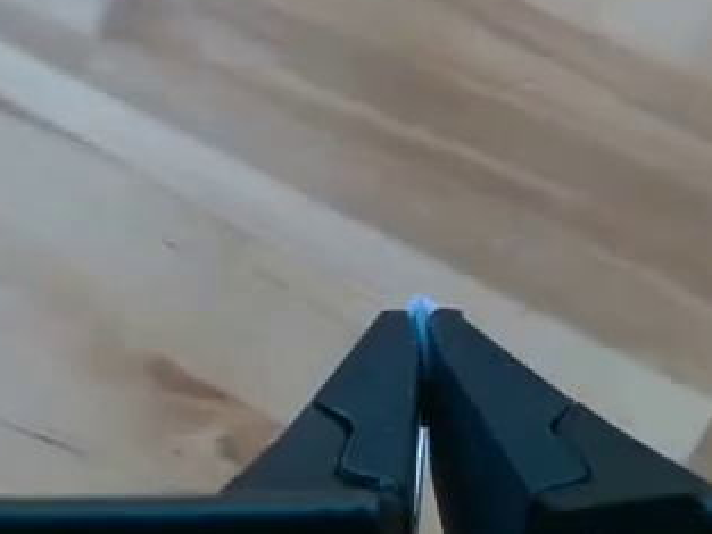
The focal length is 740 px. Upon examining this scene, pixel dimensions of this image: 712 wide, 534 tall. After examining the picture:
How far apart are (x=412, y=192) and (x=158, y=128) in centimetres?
5.2

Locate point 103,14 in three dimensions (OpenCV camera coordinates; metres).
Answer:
(-0.050, -0.049, 0.141)

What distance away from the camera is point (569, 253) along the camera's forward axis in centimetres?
14.5

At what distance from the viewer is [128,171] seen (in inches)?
5.77

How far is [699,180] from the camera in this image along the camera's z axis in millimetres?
141

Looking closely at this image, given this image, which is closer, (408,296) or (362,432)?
(362,432)

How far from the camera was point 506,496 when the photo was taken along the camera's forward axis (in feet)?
0.220

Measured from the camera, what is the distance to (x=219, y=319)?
151 millimetres

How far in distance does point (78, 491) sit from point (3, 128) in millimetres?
78

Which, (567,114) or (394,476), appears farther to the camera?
(567,114)

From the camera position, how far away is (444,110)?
0.141 m

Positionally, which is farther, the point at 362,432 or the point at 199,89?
the point at 199,89

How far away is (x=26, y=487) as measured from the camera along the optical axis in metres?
0.160

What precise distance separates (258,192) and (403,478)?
0.303 feet

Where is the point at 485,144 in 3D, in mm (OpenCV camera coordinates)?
(25, -24, 142)

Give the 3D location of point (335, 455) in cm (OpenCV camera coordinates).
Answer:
(-0.2, 1.6, 6.5)

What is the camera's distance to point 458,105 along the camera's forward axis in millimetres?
141

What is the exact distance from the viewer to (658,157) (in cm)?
14.1

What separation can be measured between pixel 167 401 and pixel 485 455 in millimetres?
97

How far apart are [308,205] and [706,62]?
0.081 meters
